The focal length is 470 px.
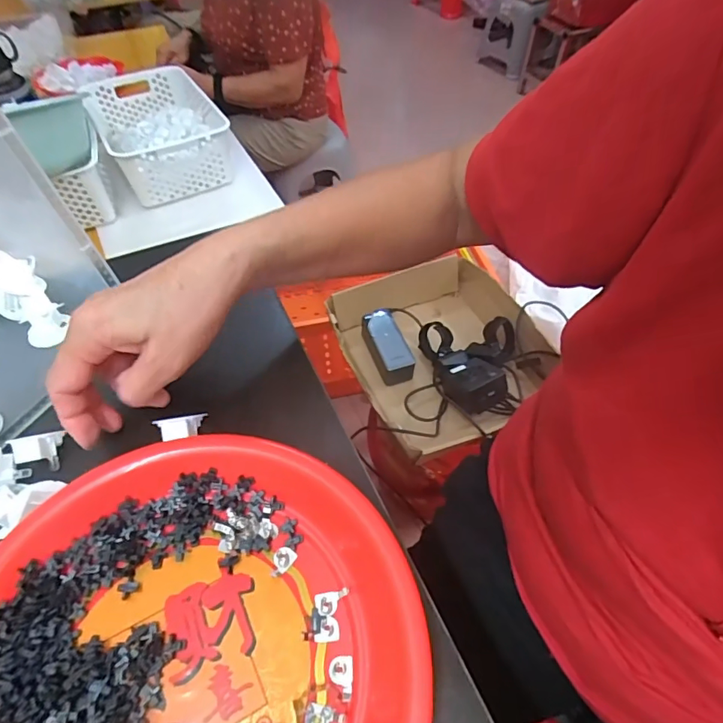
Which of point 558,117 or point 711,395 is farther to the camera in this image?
point 558,117

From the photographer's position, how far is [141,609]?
0.251 metres

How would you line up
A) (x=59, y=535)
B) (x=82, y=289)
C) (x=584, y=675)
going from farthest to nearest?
(x=82, y=289), (x=584, y=675), (x=59, y=535)

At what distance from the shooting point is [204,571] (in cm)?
26.3

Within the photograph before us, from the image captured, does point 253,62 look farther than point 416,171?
Yes

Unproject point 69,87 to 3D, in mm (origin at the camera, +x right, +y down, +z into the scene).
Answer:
(-666, -626, 1084)

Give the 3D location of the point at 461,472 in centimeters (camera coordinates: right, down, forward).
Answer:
(10.8, 12.1, 51.6)

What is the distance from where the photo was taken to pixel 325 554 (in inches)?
10.51

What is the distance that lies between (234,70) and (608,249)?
1285 millimetres

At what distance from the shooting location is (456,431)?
740 mm

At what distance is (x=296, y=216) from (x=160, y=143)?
29.40 inches

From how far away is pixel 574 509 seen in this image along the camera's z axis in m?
0.326

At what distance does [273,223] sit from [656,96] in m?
0.204

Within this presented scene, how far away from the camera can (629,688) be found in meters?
0.310

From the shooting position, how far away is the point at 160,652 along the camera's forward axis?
238 millimetres

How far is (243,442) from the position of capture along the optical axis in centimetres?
29.0

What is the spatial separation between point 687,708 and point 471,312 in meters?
0.716

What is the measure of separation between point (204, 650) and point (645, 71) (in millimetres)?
331

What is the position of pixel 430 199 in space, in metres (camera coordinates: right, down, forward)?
(0.050, -0.117, 0.343)

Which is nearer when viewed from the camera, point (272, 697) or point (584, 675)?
point (272, 697)

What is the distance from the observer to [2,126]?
26.4 centimetres

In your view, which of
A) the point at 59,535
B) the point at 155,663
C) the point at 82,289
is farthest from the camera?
the point at 82,289

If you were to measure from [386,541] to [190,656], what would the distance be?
0.114 metres
